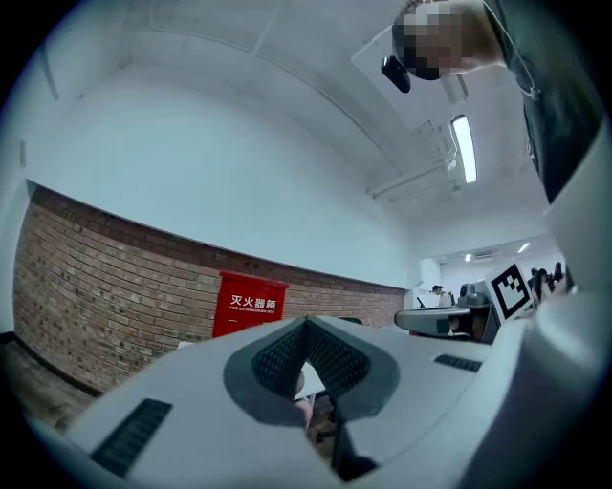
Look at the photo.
### Depth-wise, which is further back, the surface at (333,167) or the surface at (294,133)?
the surface at (333,167)

### Find any box and give the pixel. Not visible? Then just say 'null'.
(250,307)

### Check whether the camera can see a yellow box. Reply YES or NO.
NO

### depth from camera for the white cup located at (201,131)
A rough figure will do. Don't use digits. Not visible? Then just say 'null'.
null

### Check which of the surface at (270,261) and the surface at (241,294) is farther from the camera.
the surface at (270,261)

